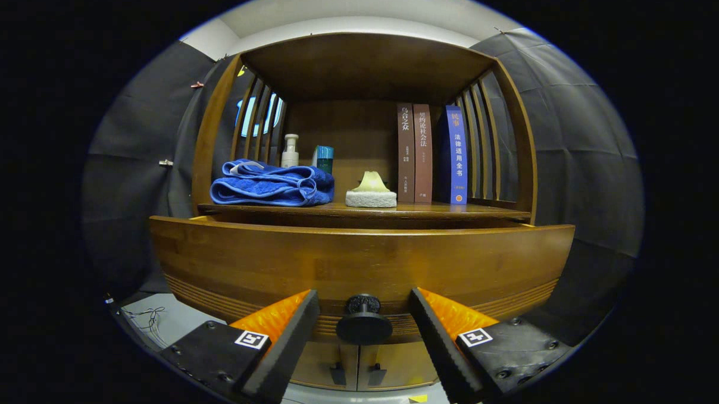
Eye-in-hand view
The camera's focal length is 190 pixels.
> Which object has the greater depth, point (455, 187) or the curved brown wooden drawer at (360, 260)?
Point (455, 187)
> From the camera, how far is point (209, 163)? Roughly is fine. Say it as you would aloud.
Twenty-five centimetres
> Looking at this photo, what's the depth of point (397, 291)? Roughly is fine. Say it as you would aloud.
Thirteen centimetres
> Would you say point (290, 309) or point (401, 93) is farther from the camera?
Point (401, 93)
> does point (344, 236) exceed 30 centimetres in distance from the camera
No
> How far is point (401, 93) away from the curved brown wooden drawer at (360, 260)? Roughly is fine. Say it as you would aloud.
Fifty-seven centimetres
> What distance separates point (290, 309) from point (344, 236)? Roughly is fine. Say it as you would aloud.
Seven centimetres
